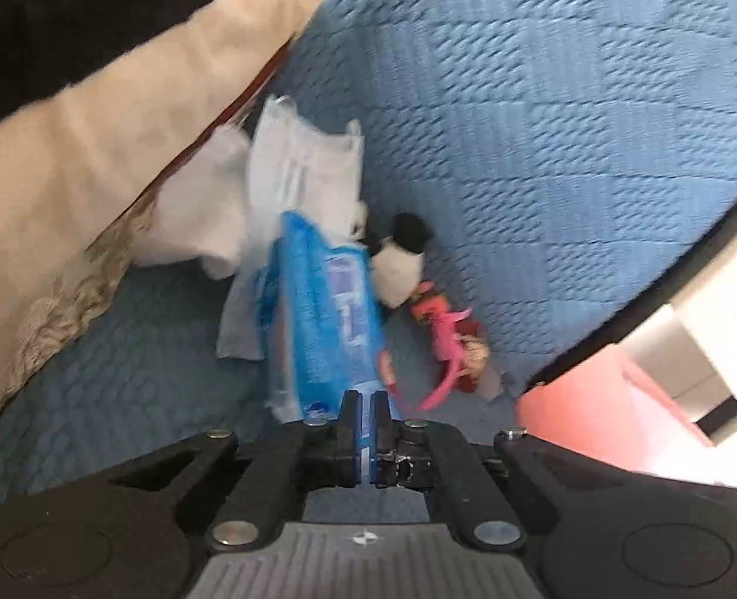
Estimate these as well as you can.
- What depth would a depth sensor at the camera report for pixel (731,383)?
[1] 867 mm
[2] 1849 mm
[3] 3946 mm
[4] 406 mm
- 4
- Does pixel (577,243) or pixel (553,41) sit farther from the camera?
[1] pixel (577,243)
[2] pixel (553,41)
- 1
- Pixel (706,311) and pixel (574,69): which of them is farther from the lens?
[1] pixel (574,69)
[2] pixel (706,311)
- 2
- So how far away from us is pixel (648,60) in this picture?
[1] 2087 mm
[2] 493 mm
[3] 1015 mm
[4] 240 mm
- 4
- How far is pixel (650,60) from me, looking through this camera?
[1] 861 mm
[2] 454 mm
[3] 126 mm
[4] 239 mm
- 4
